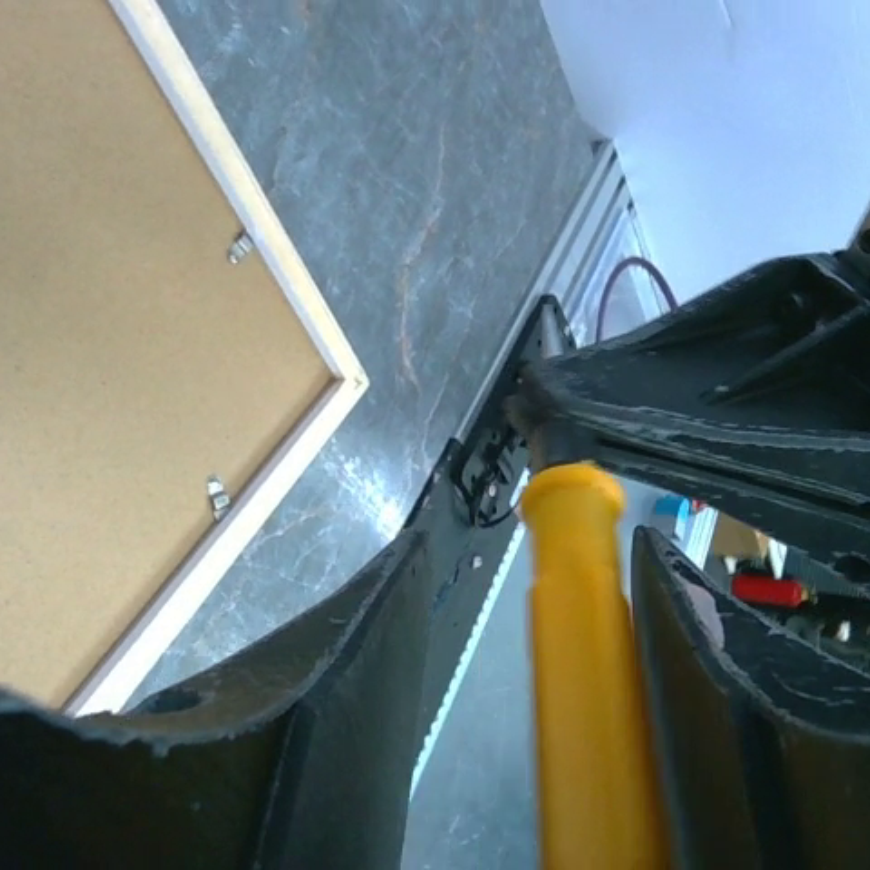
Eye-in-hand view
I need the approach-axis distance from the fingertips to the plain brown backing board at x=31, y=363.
Approximately 13.4cm.
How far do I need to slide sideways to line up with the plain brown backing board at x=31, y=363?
That's 19.3cm left.
